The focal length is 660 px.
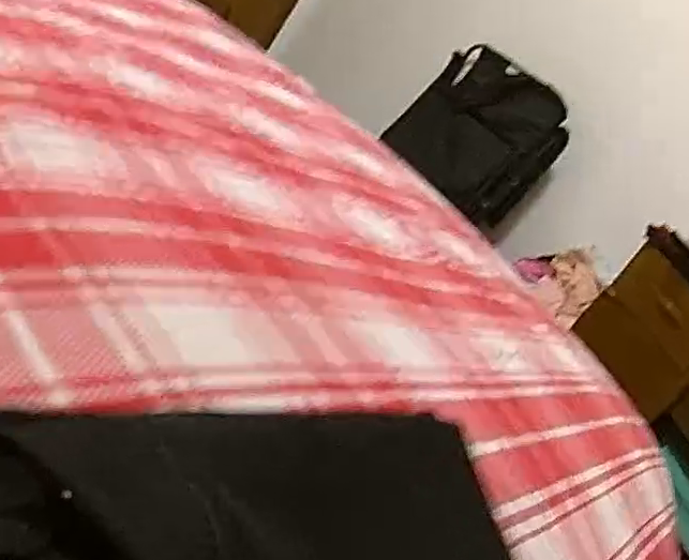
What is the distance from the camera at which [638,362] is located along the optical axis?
5.037 ft

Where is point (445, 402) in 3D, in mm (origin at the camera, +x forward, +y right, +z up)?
(410, 65, -74)

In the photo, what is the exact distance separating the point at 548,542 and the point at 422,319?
0.193 meters

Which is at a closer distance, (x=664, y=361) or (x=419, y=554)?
(x=419, y=554)

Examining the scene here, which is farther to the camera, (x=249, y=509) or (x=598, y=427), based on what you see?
(x=598, y=427)

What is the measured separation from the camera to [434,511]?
280 mm

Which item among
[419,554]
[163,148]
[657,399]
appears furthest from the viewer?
[657,399]

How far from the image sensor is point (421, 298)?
537 mm

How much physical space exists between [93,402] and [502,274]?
2.063 ft

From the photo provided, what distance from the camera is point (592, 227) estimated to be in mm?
2174

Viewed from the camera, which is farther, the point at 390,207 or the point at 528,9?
the point at 528,9

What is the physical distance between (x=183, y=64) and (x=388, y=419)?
22.25 inches

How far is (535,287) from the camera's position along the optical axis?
1.990m

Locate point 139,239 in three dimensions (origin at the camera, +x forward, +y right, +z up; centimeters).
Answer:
(34.3, -10.8, 2.4)

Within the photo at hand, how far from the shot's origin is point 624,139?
83.55 inches

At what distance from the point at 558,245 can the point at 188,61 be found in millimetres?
1760

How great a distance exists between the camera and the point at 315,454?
0.248 metres

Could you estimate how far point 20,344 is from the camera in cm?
22.9

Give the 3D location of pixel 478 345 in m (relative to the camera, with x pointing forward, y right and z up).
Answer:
(0.531, 0.110, -0.049)

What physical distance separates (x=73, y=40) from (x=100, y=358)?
469mm

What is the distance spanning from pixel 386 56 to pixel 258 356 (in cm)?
262.1

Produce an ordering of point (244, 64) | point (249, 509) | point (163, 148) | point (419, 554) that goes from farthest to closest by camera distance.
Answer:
point (244, 64) > point (163, 148) > point (419, 554) > point (249, 509)

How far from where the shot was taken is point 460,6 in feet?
8.286
